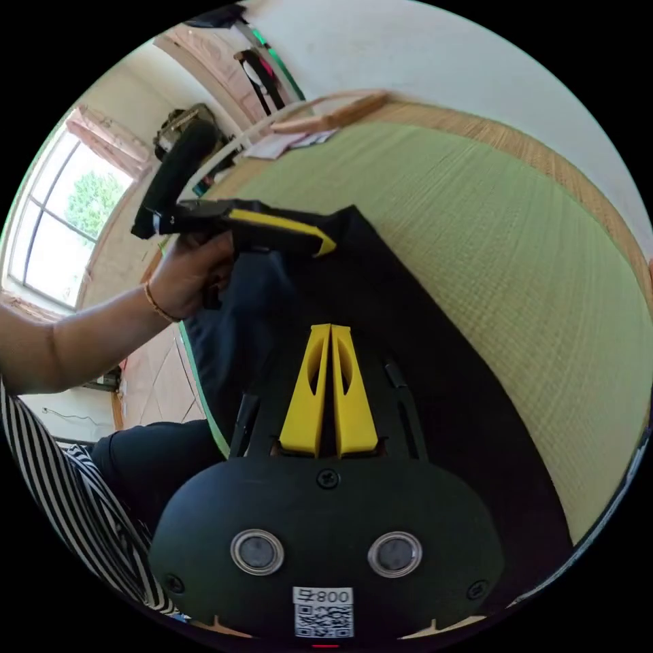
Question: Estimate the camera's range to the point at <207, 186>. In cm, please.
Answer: about 156.4 cm

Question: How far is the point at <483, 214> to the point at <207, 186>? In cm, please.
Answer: about 261.5 cm

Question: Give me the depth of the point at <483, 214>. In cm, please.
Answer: about 20.3 cm

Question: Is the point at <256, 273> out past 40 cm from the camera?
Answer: no

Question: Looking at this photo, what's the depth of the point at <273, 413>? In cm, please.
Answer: about 6.8 cm

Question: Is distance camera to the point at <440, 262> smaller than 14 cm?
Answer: no

